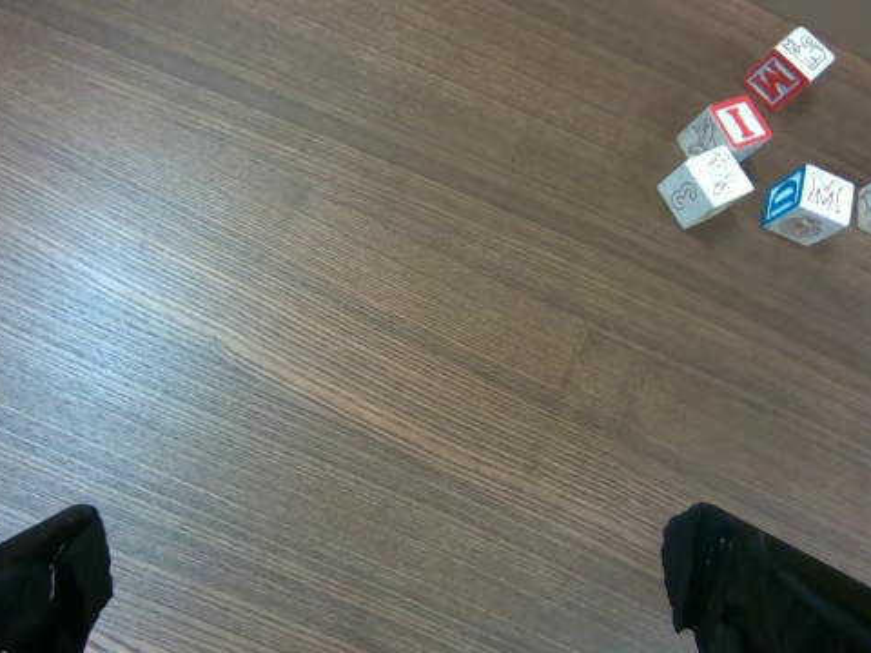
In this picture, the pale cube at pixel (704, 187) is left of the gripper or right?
right
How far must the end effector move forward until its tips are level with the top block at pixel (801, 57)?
31.6 centimetres
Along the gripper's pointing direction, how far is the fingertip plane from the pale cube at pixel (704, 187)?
24.4 centimetres
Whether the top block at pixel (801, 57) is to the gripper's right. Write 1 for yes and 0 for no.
1
